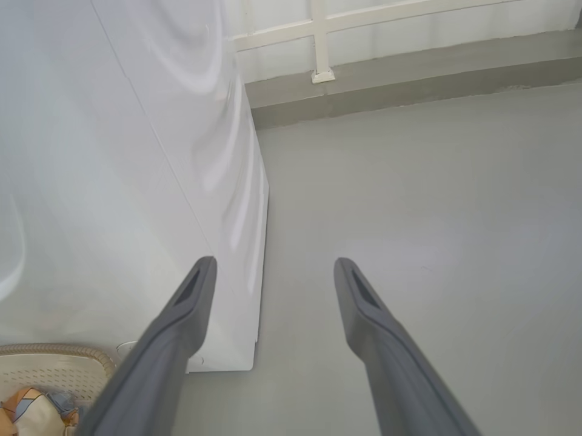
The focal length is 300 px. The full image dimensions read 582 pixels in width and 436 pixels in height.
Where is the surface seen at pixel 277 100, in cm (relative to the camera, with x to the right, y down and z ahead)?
(-4.8, -37.7, 99.0)

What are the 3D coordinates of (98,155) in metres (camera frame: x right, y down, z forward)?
(-0.114, -0.037, 0.170)

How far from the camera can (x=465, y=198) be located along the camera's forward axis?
2.127 ft

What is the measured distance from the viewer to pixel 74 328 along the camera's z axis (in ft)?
1.049

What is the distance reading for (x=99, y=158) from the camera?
0.560 ft

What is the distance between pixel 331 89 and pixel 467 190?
0.529 meters

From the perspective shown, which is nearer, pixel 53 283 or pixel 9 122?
pixel 9 122

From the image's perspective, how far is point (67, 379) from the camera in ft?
1.257

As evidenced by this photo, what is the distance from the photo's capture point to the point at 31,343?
348mm

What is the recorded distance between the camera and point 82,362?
0.342m

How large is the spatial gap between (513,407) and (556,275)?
9.51 inches

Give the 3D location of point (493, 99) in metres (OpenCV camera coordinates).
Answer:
(0.596, -0.349, 0.943)

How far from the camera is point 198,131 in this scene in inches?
12.68

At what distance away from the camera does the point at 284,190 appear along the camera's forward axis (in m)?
0.762

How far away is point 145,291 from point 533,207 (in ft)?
2.293

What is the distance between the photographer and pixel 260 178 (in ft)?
2.273

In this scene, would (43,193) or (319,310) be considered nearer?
(43,193)

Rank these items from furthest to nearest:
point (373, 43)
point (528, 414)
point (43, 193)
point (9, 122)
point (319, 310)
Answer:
point (373, 43) > point (319, 310) > point (528, 414) > point (43, 193) > point (9, 122)

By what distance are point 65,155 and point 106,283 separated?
13.5cm

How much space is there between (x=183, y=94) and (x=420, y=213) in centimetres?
51.5

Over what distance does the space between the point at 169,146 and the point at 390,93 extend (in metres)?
0.871

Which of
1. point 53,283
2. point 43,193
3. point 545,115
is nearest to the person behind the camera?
point 43,193
